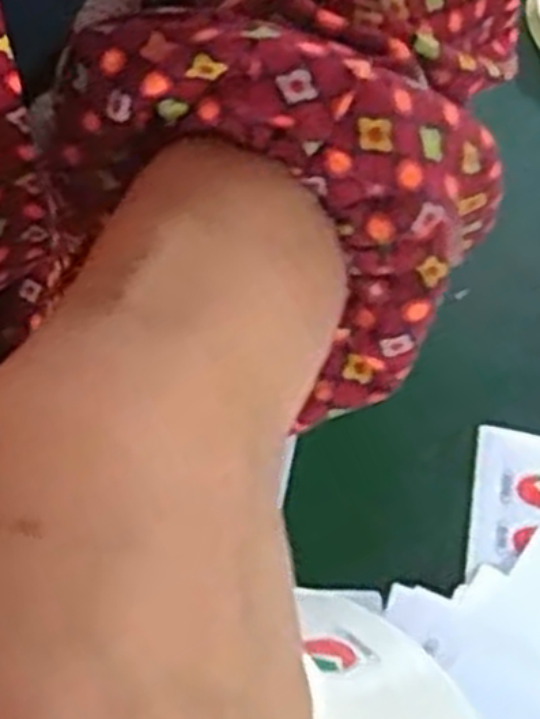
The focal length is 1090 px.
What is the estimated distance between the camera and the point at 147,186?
227mm

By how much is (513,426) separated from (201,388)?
0.32 m

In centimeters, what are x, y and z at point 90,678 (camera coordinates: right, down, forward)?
(-2.9, 5.0, 17.7)

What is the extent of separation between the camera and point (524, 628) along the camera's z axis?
0.48 metres

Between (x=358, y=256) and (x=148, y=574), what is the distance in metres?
0.09

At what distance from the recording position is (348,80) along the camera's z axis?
0.720 ft

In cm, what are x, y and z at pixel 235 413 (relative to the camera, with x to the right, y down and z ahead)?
(-0.7, 1.0, 21.1)

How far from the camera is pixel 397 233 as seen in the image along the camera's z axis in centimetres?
23.3

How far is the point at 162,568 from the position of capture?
19.2cm

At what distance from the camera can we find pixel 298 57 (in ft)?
0.72

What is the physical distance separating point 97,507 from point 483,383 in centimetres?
34.8

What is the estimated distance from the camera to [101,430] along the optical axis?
19.3 cm

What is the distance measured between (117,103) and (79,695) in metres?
0.12

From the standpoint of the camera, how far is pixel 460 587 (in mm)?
484

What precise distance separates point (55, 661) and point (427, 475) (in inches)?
13.59

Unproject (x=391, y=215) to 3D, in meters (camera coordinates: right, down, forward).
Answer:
(0.025, -0.031, 0.231)

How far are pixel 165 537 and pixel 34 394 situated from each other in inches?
1.37

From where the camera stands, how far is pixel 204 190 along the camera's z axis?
0.22 metres
